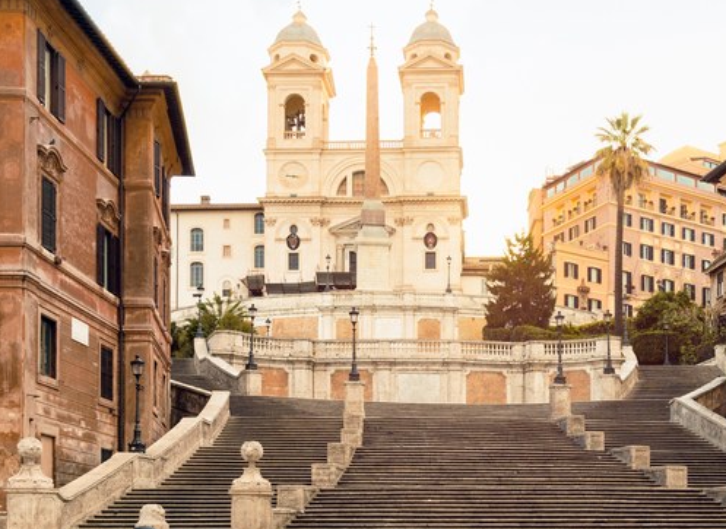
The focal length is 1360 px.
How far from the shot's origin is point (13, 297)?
30911 millimetres

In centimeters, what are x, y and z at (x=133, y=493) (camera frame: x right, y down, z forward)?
(-528, 528, 3173)

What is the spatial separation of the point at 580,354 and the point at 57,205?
31656 millimetres

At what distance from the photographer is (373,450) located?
37064mm

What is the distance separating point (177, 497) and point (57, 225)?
7.49 metres

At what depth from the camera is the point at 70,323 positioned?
34534 millimetres

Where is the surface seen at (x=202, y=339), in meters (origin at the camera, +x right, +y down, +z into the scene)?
(-6.99, 3.30, 60.11)

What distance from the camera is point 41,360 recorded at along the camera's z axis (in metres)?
32.2

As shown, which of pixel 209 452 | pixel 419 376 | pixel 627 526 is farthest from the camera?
pixel 419 376

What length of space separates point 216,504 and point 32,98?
10227 mm

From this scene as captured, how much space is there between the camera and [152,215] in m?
41.3

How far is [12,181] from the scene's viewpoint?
31399 millimetres

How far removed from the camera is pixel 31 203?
31750mm

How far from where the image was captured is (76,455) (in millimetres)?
34065

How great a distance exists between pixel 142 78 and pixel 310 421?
451 inches

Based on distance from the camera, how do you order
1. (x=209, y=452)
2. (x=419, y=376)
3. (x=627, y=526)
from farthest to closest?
(x=419, y=376) → (x=209, y=452) → (x=627, y=526)

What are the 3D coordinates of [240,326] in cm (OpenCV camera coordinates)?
(-678, 346, 7617)

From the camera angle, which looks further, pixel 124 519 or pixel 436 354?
pixel 436 354

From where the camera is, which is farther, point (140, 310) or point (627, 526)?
point (140, 310)

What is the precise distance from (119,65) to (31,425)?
11.9 m

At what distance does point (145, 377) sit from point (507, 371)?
2513 centimetres

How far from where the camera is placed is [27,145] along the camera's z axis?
31.6 m

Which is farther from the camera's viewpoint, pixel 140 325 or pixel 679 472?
pixel 140 325
